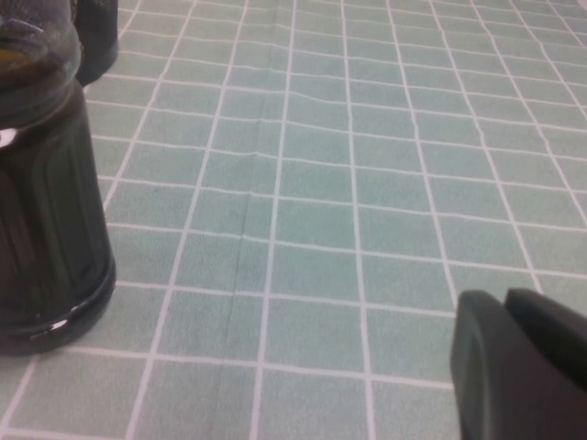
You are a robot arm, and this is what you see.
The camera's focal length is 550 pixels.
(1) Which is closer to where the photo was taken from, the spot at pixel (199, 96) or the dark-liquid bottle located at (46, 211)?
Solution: The dark-liquid bottle located at (46, 211)
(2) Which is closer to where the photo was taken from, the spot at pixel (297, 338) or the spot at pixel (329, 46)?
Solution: The spot at pixel (297, 338)
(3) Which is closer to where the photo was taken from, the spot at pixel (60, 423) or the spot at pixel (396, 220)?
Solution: The spot at pixel (60, 423)
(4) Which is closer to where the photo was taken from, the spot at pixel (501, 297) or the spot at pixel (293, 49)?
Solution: The spot at pixel (501, 297)
